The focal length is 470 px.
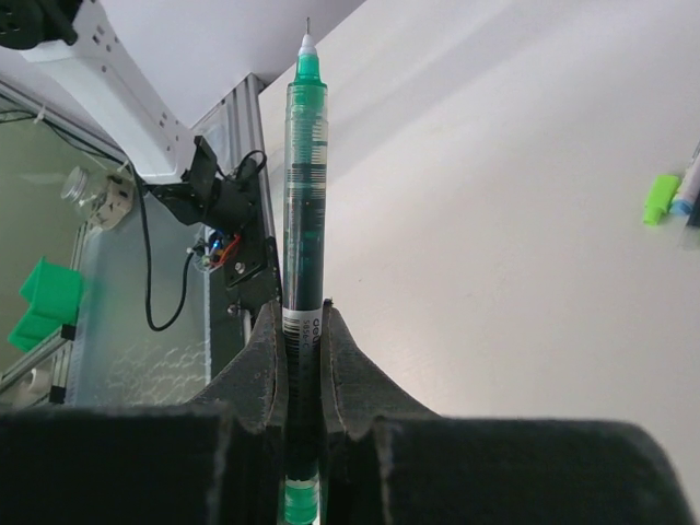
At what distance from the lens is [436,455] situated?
0.109 feet

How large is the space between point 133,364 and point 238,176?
320 millimetres

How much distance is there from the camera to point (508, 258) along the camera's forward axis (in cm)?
39.6

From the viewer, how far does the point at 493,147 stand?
447 millimetres

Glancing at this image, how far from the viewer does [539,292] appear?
37.0 centimetres

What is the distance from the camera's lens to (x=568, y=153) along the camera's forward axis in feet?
1.315

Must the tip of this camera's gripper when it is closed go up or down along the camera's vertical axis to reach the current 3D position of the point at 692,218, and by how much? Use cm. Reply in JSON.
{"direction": "up", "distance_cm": 4.6}

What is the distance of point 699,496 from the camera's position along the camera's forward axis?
0.275 meters

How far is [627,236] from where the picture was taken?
0.349m

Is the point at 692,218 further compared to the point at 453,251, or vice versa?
the point at 453,251

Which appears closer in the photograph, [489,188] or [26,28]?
[26,28]

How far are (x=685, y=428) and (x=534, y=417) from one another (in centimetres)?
9.0

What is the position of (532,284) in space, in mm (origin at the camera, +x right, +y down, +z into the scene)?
(140, 17, 376)

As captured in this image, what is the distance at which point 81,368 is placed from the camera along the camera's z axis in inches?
30.66

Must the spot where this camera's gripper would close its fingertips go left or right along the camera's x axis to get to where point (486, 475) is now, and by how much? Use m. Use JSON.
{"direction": "right", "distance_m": 0.023}

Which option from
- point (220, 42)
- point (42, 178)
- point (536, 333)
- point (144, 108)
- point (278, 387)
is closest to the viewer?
point (278, 387)

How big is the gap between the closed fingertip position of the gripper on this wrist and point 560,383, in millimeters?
256

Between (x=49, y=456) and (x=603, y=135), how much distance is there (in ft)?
1.432

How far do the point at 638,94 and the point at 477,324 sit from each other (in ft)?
0.716

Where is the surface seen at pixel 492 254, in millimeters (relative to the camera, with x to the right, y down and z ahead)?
(119, -7, 406)

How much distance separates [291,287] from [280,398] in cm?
3.2

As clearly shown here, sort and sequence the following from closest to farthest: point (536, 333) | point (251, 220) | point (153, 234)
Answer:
point (536, 333) < point (251, 220) < point (153, 234)

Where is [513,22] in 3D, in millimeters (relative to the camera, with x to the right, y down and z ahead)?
(165, -245, 491)

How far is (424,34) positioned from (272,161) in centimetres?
25.5

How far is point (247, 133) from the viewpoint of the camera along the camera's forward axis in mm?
731

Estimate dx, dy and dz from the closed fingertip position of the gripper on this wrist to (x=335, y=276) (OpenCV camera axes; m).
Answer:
(-0.003, -0.002, 0.355)

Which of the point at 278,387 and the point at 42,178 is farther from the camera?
the point at 42,178
